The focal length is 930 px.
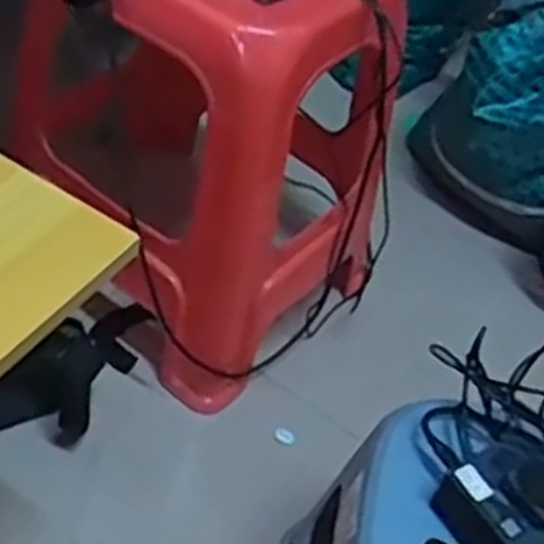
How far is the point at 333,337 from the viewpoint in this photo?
3.694 ft

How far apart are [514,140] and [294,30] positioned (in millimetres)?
446

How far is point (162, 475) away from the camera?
103.7 centimetres

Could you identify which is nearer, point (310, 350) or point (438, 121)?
point (310, 350)

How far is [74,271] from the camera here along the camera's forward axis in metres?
0.558

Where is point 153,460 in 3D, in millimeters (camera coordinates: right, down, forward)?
(-132, 209, 1036)

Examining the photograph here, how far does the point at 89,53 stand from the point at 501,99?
20.94 inches

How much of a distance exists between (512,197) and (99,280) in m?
0.806

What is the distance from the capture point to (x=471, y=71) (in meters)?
1.202

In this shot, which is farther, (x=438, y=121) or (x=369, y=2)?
(x=438, y=121)

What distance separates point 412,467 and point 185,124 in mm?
388

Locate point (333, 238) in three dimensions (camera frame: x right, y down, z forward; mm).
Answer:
(69, -38, 1072)

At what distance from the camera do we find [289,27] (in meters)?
0.830

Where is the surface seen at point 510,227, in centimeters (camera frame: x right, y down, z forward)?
(31.6, -6.0, 129.2)

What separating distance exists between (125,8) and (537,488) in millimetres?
532

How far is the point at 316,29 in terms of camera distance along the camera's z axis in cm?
85.4

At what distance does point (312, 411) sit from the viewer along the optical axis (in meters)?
1.094

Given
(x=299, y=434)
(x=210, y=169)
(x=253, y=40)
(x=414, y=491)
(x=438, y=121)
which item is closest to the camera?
(x=414, y=491)

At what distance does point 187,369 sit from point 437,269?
342 mm

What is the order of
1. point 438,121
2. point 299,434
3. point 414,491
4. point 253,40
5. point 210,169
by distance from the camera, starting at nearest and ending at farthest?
point 414,491 < point 253,40 < point 210,169 < point 299,434 < point 438,121

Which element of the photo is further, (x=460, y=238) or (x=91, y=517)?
(x=460, y=238)

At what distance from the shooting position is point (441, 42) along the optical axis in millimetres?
1481

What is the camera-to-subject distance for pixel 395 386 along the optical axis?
109.5 centimetres
